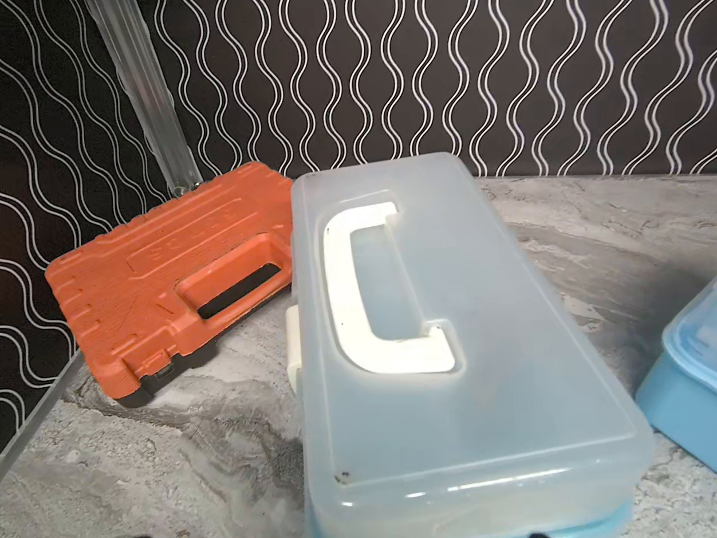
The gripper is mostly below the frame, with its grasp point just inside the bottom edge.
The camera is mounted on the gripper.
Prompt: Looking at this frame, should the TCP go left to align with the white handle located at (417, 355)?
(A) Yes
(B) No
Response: (B) No

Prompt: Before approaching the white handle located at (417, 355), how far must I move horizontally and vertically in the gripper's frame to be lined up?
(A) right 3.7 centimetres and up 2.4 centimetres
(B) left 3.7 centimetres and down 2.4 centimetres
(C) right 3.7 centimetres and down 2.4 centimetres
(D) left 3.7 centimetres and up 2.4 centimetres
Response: (C) right 3.7 centimetres and down 2.4 centimetres

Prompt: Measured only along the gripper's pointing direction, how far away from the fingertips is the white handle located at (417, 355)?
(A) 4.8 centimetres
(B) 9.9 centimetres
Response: (B) 9.9 centimetres

